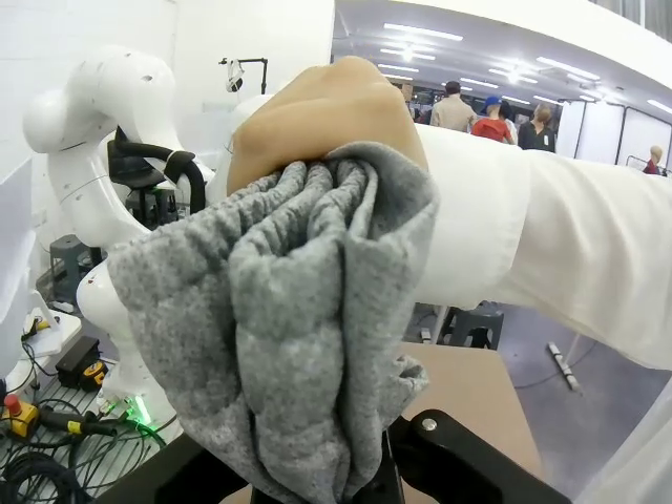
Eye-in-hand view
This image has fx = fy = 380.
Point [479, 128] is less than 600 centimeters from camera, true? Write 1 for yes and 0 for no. 1
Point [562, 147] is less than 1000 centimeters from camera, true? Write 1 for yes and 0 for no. 1
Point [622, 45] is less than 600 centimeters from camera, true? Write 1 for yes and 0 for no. 1
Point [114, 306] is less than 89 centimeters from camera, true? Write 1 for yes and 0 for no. 1
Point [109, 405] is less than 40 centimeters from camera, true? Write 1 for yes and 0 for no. 0
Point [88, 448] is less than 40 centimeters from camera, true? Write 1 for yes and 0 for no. 0
